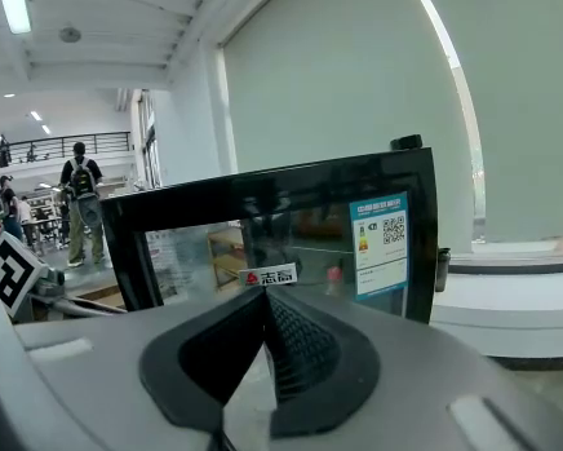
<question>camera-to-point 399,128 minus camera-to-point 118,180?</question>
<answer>About -4.12 m.</answer>
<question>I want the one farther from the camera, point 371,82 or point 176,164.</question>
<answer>Point 176,164.</answer>
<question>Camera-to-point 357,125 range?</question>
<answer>About 0.98 m.</answer>
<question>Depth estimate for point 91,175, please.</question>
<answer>About 1.90 m.</answer>
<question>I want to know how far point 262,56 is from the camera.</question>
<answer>About 1.21 m.</answer>
